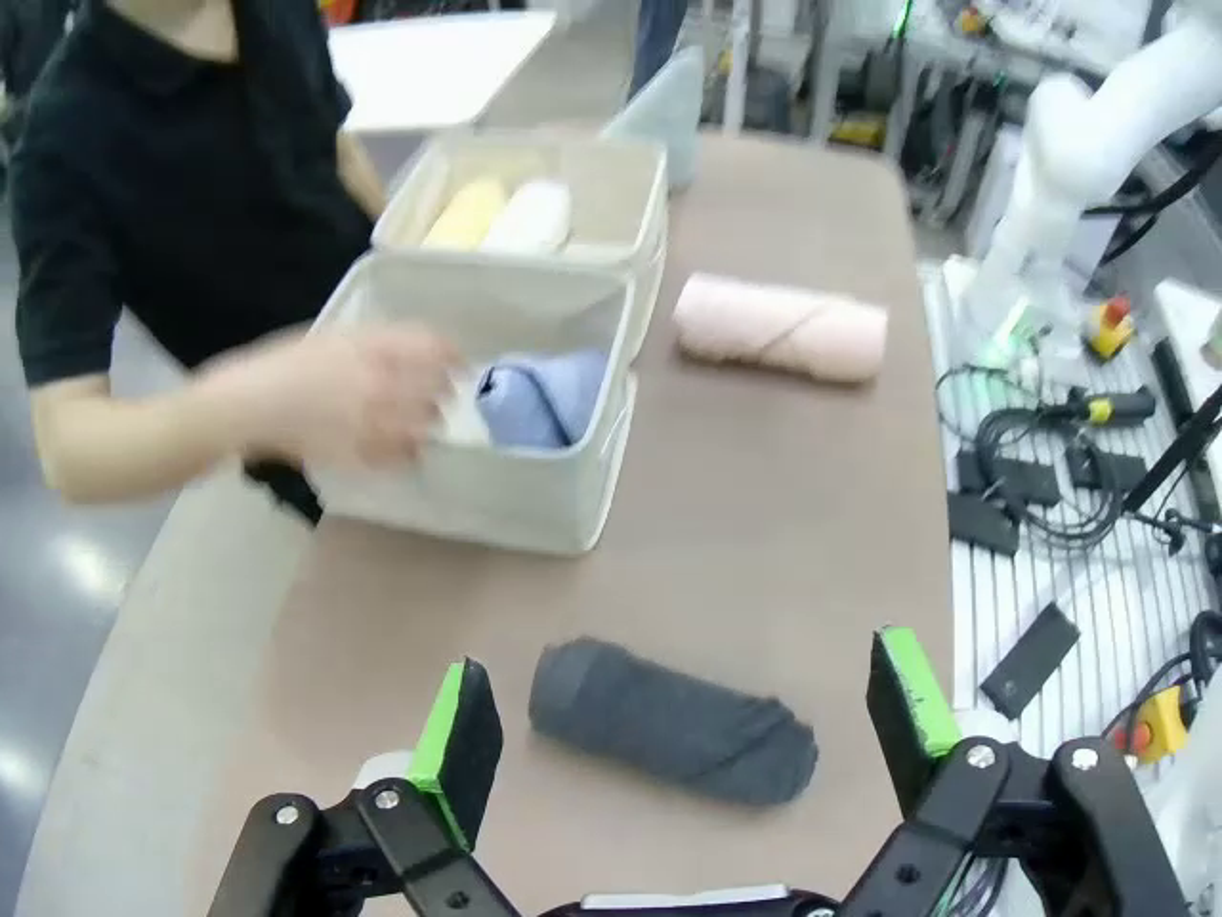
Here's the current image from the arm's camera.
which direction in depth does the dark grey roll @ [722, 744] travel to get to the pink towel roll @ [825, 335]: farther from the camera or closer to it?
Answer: farther
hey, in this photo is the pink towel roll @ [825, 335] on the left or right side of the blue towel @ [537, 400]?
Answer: right
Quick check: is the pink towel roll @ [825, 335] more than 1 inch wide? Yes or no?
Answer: Yes.
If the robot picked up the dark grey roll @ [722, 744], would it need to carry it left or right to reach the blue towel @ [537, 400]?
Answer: left
